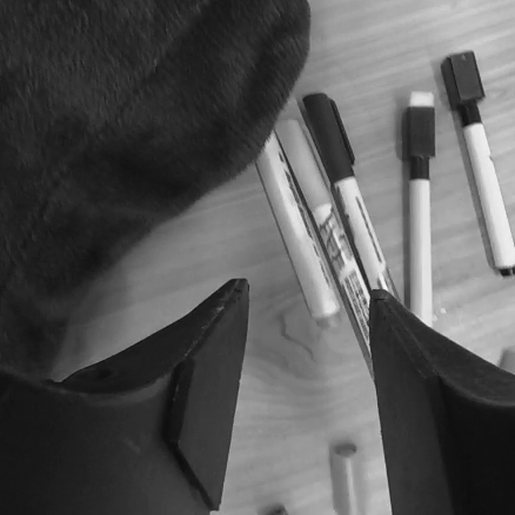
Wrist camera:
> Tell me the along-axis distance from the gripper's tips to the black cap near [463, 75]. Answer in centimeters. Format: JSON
{"estimate_cm": 10.9}
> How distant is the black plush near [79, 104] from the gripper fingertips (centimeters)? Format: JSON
{"estimate_cm": 8.4}
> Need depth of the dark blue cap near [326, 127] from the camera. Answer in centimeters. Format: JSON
{"estimate_cm": 20.7}
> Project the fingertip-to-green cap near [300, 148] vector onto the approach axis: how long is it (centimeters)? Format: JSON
{"estimate_cm": 8.2}
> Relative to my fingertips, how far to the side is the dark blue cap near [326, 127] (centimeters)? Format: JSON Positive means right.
{"right_cm": 0.6}
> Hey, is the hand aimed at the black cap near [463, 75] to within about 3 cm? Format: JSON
{"estimate": false}
